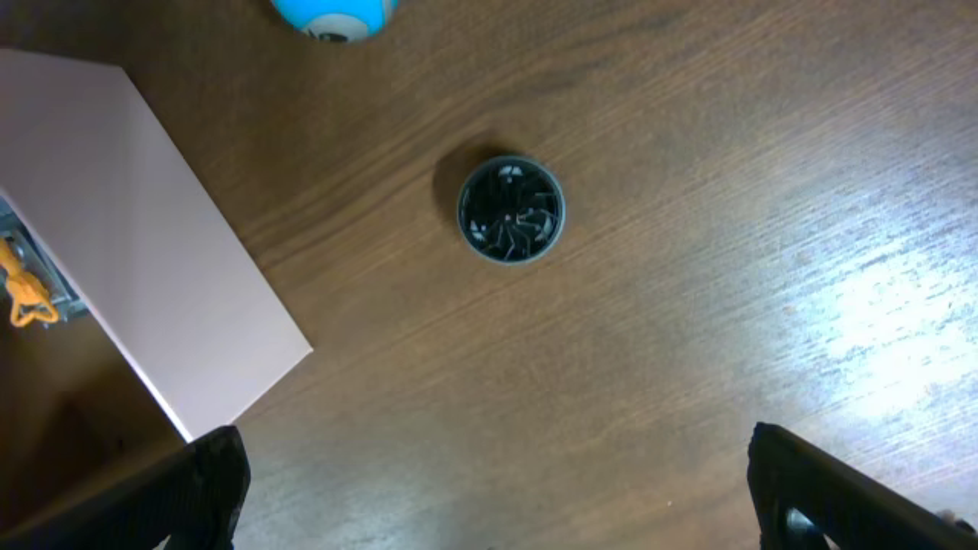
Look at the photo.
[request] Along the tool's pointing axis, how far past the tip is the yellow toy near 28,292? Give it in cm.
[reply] 12.6
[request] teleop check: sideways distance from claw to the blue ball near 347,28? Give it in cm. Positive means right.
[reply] -5.9
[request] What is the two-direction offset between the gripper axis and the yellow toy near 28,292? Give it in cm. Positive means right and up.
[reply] (-20.8, -3.0)
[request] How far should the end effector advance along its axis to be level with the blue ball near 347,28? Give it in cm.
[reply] 16.1
